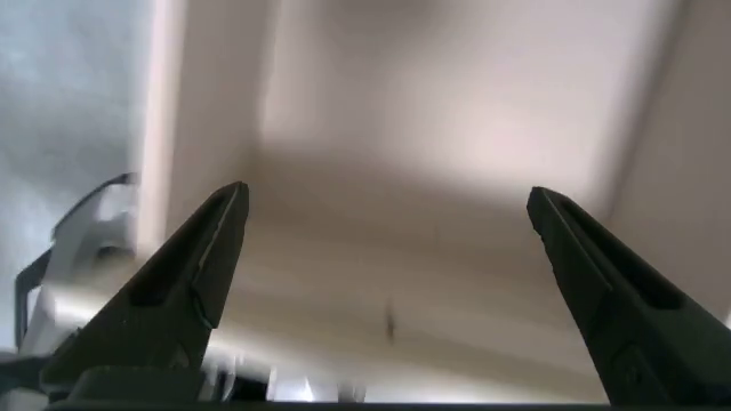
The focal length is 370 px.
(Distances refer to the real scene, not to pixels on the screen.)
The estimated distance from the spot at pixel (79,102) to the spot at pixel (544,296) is 35.2 inches.
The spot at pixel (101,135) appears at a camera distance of 29.7 inches.
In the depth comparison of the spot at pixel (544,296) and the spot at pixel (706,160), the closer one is the spot at pixel (706,160).
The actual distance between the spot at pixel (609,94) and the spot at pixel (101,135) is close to 34.2 inches.
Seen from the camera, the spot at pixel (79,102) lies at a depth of 29.4 inches.
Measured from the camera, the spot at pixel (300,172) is 14.4 inches away.
